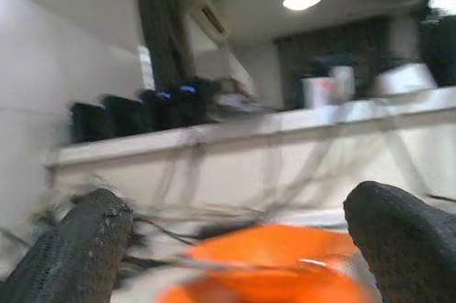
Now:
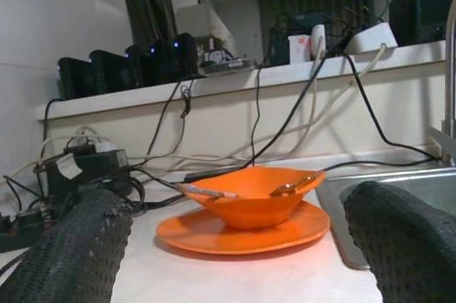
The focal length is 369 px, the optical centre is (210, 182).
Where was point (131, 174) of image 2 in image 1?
[136, 225]
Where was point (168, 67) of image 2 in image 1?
[182, 112]
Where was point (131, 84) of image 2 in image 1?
[143, 129]
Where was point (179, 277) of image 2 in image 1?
out of view
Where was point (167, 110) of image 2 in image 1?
[179, 157]
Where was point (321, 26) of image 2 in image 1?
[347, 68]
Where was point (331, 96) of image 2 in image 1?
[360, 143]
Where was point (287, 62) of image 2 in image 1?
[310, 106]
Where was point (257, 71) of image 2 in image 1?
[276, 116]
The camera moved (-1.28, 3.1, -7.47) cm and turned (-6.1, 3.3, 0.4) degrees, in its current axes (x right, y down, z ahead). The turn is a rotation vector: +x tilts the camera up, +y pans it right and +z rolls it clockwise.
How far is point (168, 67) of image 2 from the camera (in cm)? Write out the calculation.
Same point in image 1: (182, 112)
Lens distortion: small
With the camera's turn undone = (182, 112) rotated by (6.1, -3.3, -0.4) degrees = (159, 70)
Parallax in x = 159 − 168 = -9 px, too small to triangulate
Estimated depth ≈ 88.0 cm
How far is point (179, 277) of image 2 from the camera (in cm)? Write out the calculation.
Same point in image 1: out of view, so can't triangulate
Estimated depth ≈ 41.0 cm
